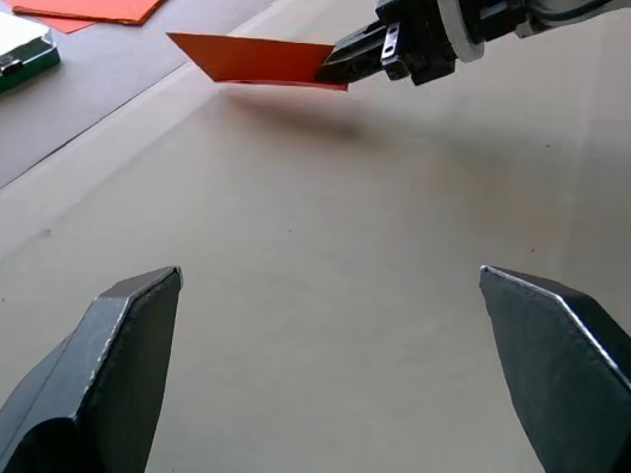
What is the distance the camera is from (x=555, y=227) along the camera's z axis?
0.893 ft

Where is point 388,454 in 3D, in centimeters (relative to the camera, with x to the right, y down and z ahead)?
(2.9, 8.7, 18.7)

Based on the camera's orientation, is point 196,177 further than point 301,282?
Yes

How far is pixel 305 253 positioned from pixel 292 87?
0.173 meters

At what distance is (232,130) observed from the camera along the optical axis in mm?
333

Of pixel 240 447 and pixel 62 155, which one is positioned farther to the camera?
pixel 62 155

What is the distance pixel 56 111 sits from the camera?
346mm

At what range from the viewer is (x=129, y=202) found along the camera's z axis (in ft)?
0.926

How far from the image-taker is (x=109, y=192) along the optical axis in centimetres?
28.8

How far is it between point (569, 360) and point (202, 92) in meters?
0.344

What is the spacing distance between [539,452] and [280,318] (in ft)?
0.515

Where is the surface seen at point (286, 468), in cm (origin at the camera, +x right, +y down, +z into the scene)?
(-1.1, 9.1, 18.1)

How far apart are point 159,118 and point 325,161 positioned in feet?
0.426

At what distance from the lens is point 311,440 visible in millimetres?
188

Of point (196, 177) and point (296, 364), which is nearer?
point (296, 364)

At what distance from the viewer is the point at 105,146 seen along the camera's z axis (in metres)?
0.319

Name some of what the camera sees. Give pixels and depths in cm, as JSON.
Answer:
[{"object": "airplane", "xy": [253, 57], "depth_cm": 34.6}]

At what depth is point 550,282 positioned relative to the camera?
86 millimetres
